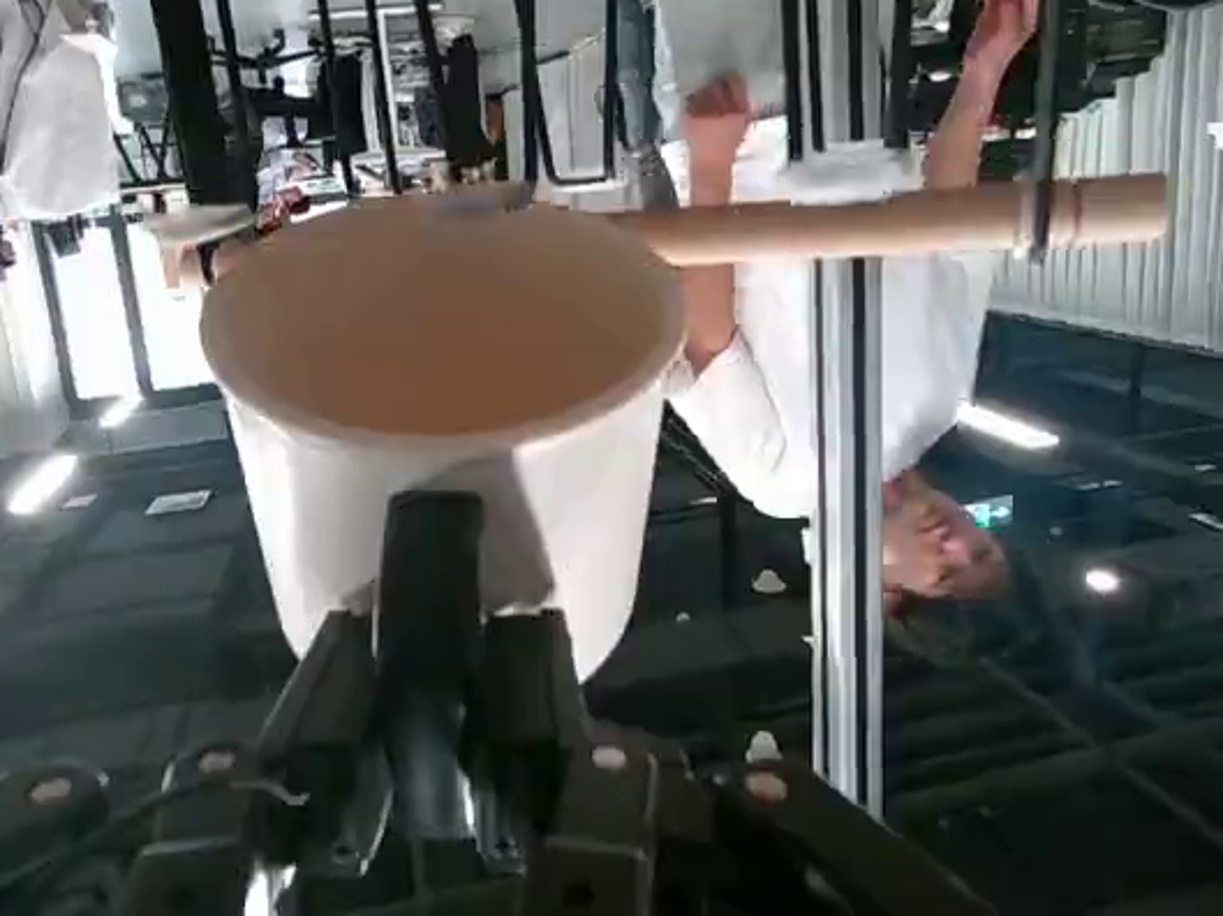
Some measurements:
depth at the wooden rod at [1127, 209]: 6.9 inches.
